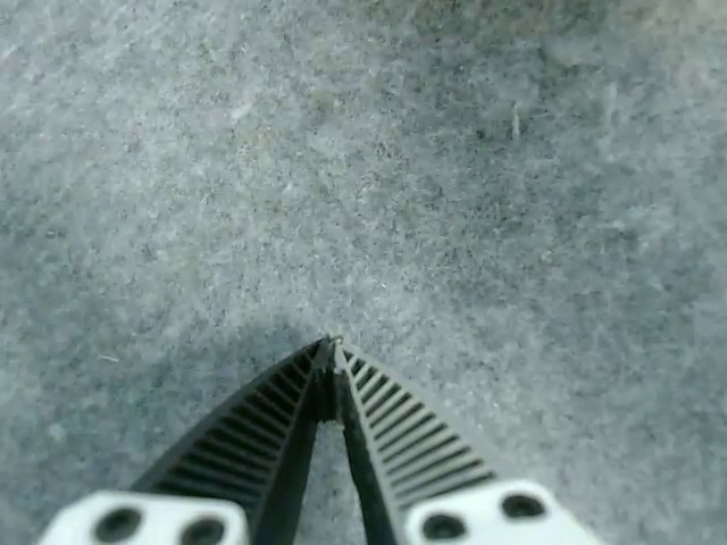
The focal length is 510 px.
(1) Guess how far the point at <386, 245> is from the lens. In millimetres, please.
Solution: 140 millimetres.
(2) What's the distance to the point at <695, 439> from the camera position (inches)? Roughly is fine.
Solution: 5 inches.
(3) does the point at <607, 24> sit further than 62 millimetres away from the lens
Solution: Yep.
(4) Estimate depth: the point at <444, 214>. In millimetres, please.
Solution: 139 millimetres.
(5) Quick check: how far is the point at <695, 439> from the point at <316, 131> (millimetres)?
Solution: 127 millimetres.
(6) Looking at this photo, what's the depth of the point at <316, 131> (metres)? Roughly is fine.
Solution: 0.15 metres.
